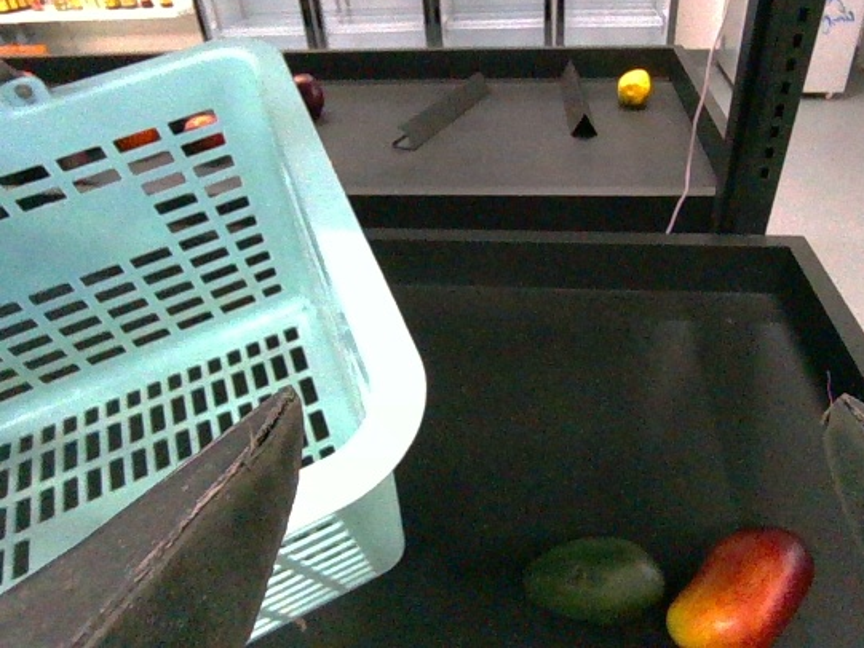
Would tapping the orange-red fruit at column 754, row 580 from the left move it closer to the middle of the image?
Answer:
no
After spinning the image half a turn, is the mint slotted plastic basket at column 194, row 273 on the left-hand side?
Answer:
no
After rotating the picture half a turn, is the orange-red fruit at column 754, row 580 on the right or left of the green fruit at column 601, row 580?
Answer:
left
